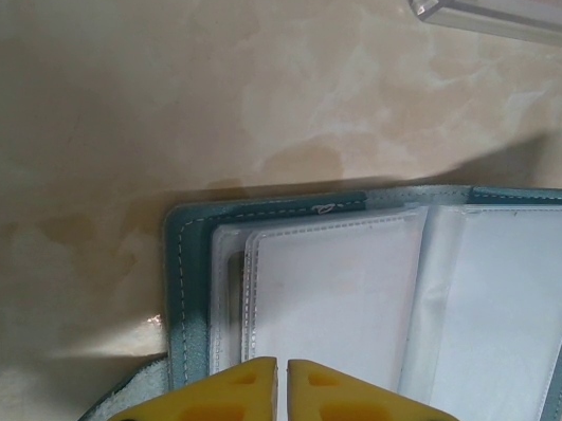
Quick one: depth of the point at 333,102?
It's 11.1 centimetres away.

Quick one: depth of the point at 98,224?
It's 9.1 centimetres away.

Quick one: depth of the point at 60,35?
It's 7.9 centimetres away.

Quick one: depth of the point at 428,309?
It's 14.0 centimetres away.

